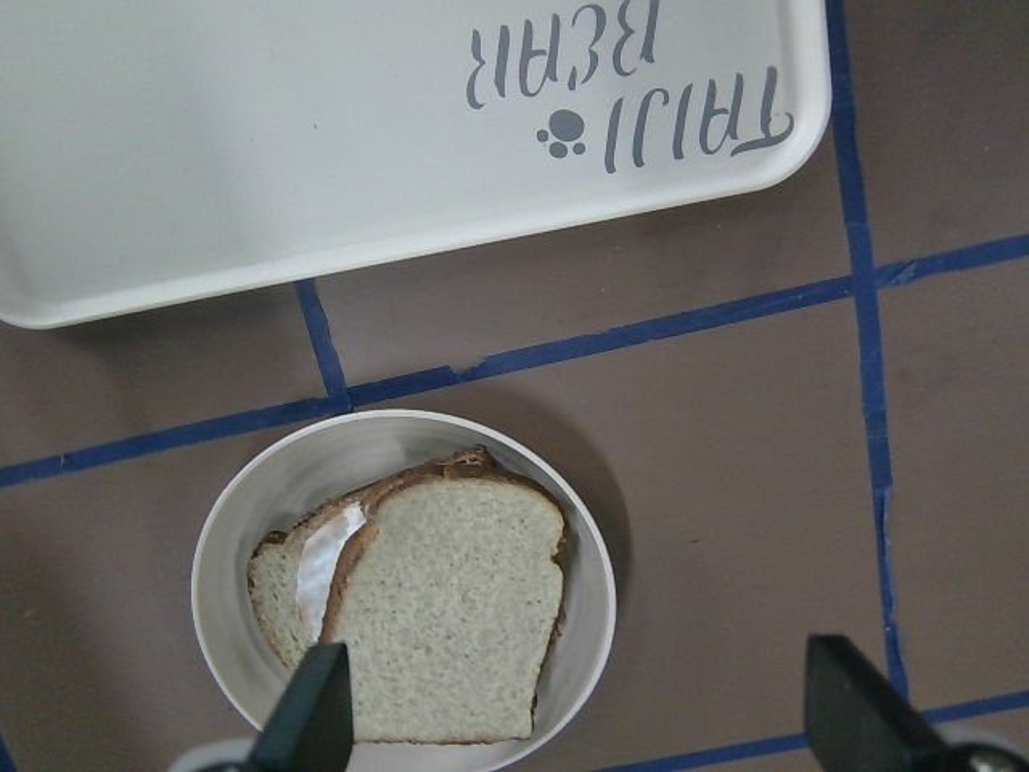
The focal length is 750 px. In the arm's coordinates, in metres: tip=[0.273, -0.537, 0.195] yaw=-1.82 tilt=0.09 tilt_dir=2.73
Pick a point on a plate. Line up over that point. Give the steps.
Plate: at (327, 459)
Where the gripper would land: (549, 422)
Gap right in the picture ≈ -0.105 m
Gap up in the picture ≈ -0.013 m
Picture right, in the arm's axes = (cos(yaw), sin(yaw)) = (cos(-1.82), sin(-1.82)) = (-0.247, -0.969)
Picture up, in the arm's axes = (-sin(yaw), cos(yaw)) = (0.969, -0.247)
Move = gap right × picture right + gap up × picture up = -0.105 × (-0.247, -0.969) + (-0.013) × (0.969, -0.247) = (0.013, 0.105) m
New position = tip + move = (0.273, -0.537) + (0.013, 0.105) = (0.286, -0.432) m
Length of the move = √(0.013² + 0.105²) = 0.106 m
Lined up before the move (within 0.02 m)? 0.106 ≥ 0.02, so no
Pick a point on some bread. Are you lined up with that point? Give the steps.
Bread: at (447, 586)
Where the gripper would land: (549, 422)
Gap right in the picture ≈ -0.049 m
Gap up in the picture ≈ -0.068 m
Picture right, in the arm's axes = (cos(yaw), sin(yaw)) = (cos(-1.82), sin(-1.82)) = (-0.247, -0.969)
Picture up, in the arm's axes = (-sin(yaw), cos(yaw)) = (0.969, -0.247)
Move = gap right × picture right + gap up × picture up = -0.049 × (-0.247, -0.969) + (-0.068) × (0.969, -0.247) = (-0.054, 0.064) m
New position = tip + move = (0.273, -0.537) + (-0.054, 0.064) = (0.219, -0.473) m
Length of the move = √((-0.054)² + 0.064²) = 0.084 m
Lined up (within 0.02 m)? 0.084 ≥ 0.02, so no
